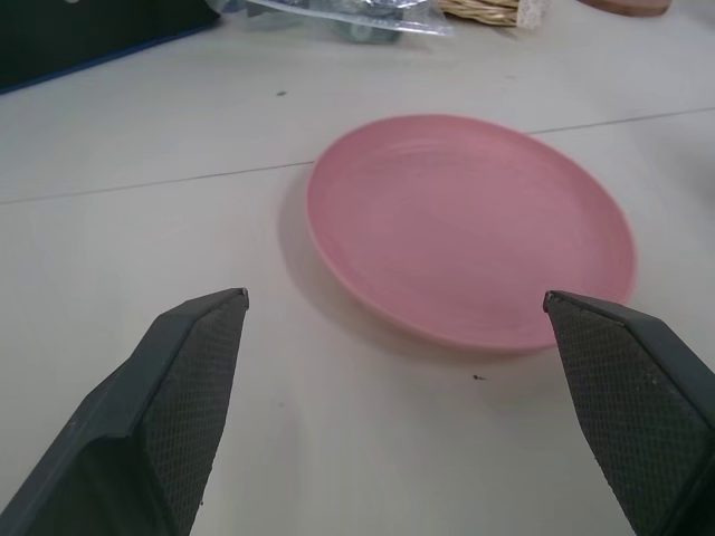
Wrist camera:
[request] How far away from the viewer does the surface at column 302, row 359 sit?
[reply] 0.221m.
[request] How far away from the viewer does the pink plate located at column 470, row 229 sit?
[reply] 0.288m.
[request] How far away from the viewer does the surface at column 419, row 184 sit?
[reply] 0.311m.
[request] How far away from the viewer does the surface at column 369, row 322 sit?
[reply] 0.238m.
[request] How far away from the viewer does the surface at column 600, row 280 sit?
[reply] 0.259m.
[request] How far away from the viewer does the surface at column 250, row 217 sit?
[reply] 0.283m.
